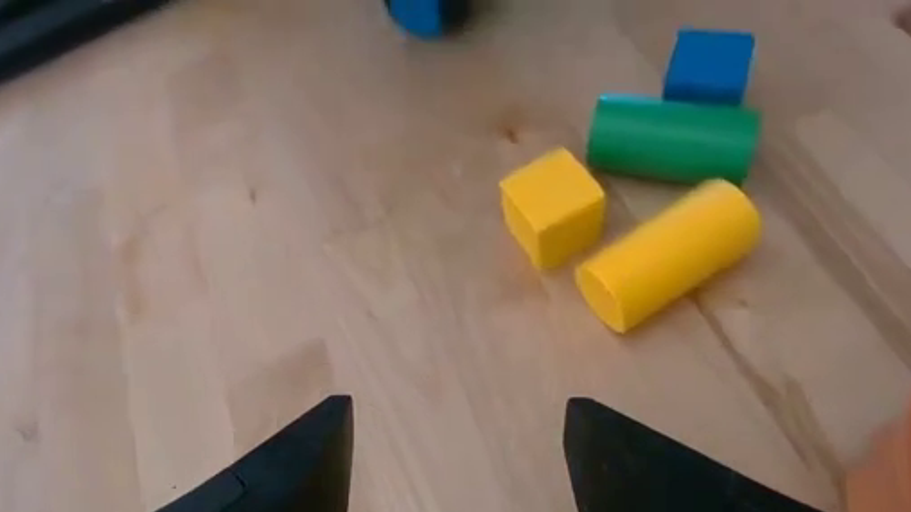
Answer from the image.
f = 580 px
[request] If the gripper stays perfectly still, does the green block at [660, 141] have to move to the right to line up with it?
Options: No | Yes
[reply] No
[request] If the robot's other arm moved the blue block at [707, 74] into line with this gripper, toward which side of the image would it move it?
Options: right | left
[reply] left
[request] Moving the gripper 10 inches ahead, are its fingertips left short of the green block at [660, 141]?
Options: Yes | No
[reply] No
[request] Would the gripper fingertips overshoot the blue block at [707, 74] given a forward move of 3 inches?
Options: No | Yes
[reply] No
